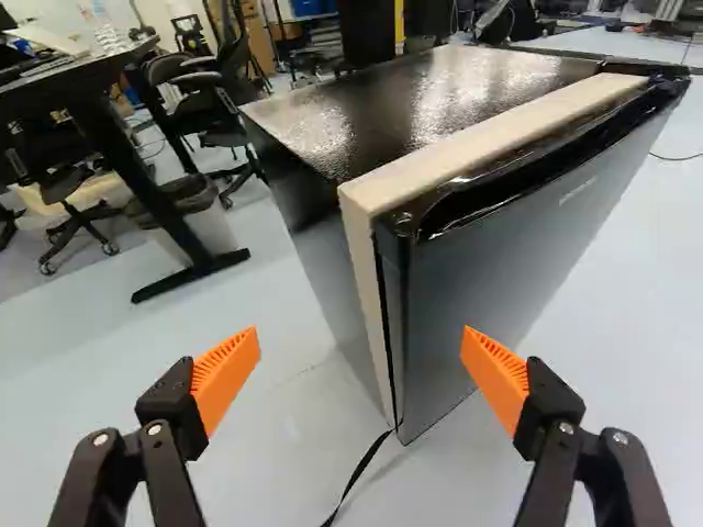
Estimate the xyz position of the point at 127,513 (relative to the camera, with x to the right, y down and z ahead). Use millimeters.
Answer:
(-675, 687, 717)

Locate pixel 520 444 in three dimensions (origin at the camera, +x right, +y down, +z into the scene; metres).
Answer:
(0.071, 0.077, 0.117)

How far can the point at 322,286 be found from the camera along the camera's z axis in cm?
54.9

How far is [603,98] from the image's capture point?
0.896ft

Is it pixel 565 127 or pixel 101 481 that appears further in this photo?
pixel 565 127

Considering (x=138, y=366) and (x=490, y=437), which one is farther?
(x=138, y=366)

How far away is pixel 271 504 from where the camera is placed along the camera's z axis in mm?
702

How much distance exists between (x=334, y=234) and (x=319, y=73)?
4.88 metres

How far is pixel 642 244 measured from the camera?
114.7cm

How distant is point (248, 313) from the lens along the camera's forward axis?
1135 millimetres

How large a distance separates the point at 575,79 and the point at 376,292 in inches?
14.47

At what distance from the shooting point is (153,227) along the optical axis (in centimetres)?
111.1

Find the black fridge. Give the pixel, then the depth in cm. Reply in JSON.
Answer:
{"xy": [441, 92], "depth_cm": 33.4}

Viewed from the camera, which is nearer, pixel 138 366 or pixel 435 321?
pixel 435 321

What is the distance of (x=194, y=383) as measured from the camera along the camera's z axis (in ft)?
0.40

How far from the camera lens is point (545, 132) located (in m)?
0.24

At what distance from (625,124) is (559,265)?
224 millimetres

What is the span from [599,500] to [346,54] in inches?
178.37
